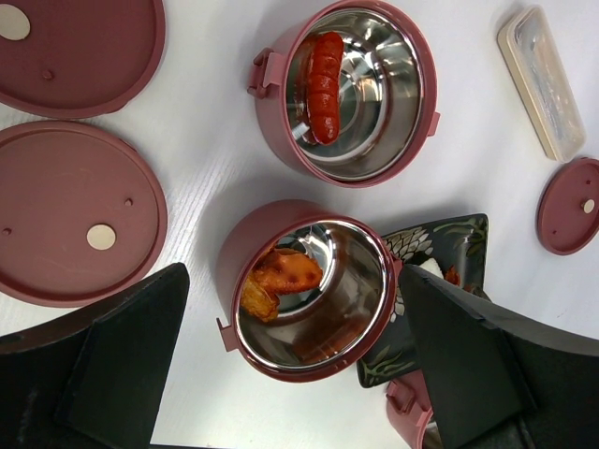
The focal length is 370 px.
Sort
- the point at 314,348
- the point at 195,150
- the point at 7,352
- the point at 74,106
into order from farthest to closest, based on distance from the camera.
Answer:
1. the point at 314,348
2. the point at 195,150
3. the point at 74,106
4. the point at 7,352

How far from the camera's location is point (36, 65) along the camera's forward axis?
25.1 centimetres

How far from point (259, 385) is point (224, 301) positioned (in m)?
0.164

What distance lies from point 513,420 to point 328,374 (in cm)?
25.6

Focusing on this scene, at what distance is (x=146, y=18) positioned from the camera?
0.270 metres

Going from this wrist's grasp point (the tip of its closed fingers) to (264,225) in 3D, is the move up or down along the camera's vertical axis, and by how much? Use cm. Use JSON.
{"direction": "up", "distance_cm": 2.1}

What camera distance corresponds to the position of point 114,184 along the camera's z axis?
29.0cm

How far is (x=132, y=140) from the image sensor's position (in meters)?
0.293

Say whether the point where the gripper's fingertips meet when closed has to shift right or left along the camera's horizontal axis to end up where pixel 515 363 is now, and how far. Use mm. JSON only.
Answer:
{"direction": "right", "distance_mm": 45}

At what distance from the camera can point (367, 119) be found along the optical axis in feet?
1.178

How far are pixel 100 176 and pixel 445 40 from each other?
361 millimetres

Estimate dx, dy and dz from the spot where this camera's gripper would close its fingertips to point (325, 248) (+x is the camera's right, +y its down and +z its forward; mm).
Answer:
(27, 2, 226)

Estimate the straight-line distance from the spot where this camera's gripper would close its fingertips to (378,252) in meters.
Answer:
0.173

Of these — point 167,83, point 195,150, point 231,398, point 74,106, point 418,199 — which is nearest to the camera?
point 74,106

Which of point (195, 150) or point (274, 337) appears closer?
point (195, 150)

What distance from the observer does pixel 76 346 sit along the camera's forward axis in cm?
7.5

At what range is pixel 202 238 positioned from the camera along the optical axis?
337 millimetres

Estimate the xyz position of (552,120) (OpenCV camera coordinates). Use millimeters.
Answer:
(312, -134, 448)

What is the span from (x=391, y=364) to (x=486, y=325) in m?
0.401

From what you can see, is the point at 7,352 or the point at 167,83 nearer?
the point at 7,352

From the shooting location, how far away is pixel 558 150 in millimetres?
466

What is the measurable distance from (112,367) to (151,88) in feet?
0.844

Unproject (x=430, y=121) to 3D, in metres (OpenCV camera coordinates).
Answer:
(0.114, -0.094, 0.319)

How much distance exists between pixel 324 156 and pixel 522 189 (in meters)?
0.309

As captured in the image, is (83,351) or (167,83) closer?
(83,351)

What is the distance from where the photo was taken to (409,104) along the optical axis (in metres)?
0.330

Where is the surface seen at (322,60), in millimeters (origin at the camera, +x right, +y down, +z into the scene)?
(18, -143, 310)
